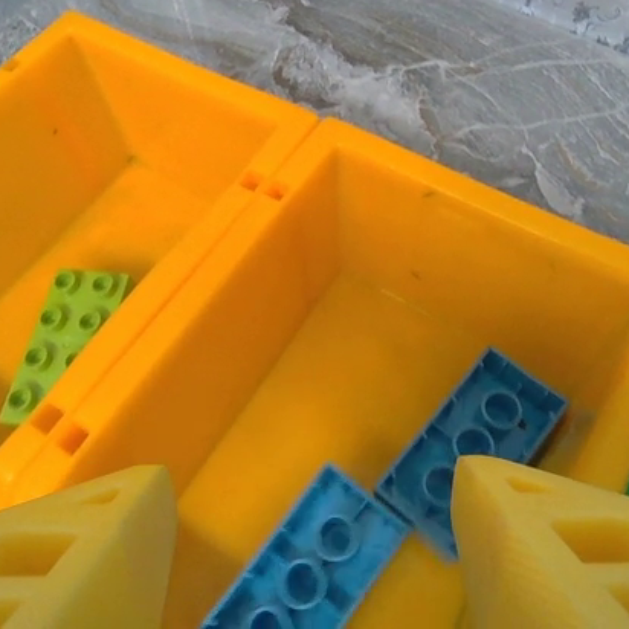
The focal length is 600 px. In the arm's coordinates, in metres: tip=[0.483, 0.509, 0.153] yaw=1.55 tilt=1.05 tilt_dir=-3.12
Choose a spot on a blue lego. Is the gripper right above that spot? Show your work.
Blue lego: at (322, 561)
Going straight down, the gripper lands at: (337, 573)
Error right in the image ≈ -0.004 m
Error up in the image ≈ 0.004 m
Image right, in the arm's axes = (cos(yaw), sin(yaw)) = (cos(1.55), sin(1.55)) = (0.021, 1.000)
Image up, in the arm's axes = (-sin(yaw), cos(yaw)) = (-1.000, 0.021)
Move = error right * image right + error up * image up = -0.004 * (0.021, 1.000) + 0.004 * (-1.000, 0.021) = (-0.004, -0.004) m
New position = tip + move = (0.483, 0.509) + (-0.004, -0.004) = (0.479, 0.505) m
Length of the move = sqrt((-0.004)^2 + (-0.004)^2) = 0.006 m
Lined up (within 0.02 m)? 0.006 < 0.02, so yes
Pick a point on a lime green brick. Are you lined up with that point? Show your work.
Lime green brick: at (81, 301)
Going straight down, the gripper lands at: (337, 573)
Error right in the image ≈ -0.096 m
Error up in the image ≈ 0.097 m
Image right, in the arm's axes = (cos(yaw), sin(yaw)) = (cos(1.55), sin(1.55)) = (0.021, 1.000)
Image up, in the arm's axes = (-sin(yaw), cos(yaw)) = (-1.000, 0.021)
Move = error right * image right + error up * image up = -0.096 * (0.021, 1.000) + 0.097 * (-1.000, 0.021) = (-0.099, -0.094) m
New position = tip + move = (0.483, 0.509) + (-0.099, -0.094) = (0.384, 0.415) m
Length of the move = sqrt((-0.099)^2 + (-0.094)^2) = 0.137 m
Lined up (within 0.02 m)? 0.137 >= 0.02, so no
